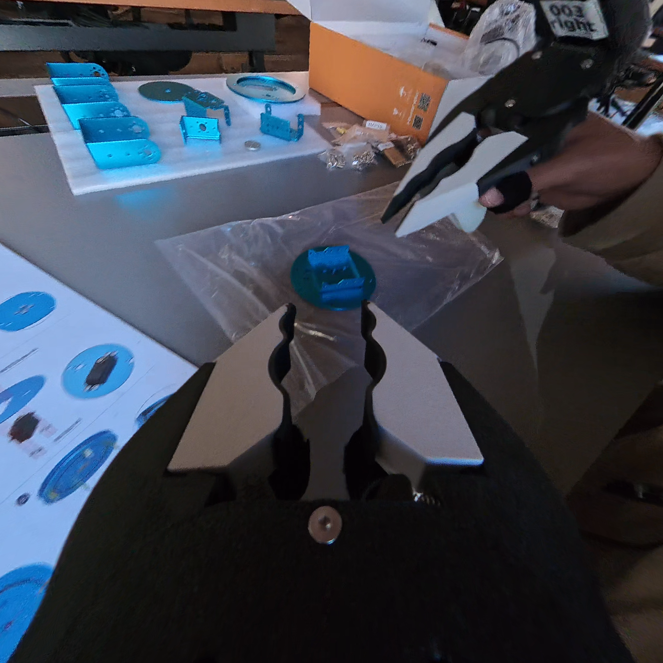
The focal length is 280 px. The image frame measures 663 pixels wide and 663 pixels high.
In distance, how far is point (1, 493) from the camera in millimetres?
142

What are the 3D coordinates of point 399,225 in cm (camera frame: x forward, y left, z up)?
(23.1, -5.6, 8.8)

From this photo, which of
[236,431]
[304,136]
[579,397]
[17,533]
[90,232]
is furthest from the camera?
[304,136]

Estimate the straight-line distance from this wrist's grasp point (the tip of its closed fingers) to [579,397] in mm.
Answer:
218

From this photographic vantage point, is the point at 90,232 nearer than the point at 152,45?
Yes

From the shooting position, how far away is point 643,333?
270 mm

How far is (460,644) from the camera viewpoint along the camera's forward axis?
3.8 cm

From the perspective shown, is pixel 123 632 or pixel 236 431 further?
pixel 236 431

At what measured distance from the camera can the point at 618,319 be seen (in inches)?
10.91

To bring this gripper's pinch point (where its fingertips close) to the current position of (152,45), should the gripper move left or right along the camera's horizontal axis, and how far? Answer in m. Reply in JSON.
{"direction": "left", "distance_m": 0.567}

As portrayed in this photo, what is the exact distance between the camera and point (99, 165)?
0.963ft

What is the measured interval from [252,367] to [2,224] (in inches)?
12.60

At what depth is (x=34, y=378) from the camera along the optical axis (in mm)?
176

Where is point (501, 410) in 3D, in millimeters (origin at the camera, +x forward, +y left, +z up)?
(206, -126, -59)

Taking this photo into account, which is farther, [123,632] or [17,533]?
[17,533]

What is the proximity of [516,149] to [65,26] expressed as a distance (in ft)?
4.175

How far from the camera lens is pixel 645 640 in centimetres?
11.7

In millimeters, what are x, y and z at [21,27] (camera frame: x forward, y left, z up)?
(736, 820, 805)

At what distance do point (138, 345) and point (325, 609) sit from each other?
0.690 feet

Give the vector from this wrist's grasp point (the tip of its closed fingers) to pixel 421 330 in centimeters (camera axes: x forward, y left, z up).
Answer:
(8.6, -7.7, -1.3)

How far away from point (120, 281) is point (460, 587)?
0.277 metres

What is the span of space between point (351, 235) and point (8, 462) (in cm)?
30.0

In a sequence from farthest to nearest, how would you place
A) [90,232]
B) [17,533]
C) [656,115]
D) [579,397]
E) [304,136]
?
1. [656,115]
2. [304,136]
3. [90,232]
4. [579,397]
5. [17,533]

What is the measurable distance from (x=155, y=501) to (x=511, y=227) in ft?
1.381

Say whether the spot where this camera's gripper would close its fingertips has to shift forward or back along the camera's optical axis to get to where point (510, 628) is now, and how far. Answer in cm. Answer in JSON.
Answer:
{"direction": "back", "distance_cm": 11.4}

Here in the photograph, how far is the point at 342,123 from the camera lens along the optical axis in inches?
17.78

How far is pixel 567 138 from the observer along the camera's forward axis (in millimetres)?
209
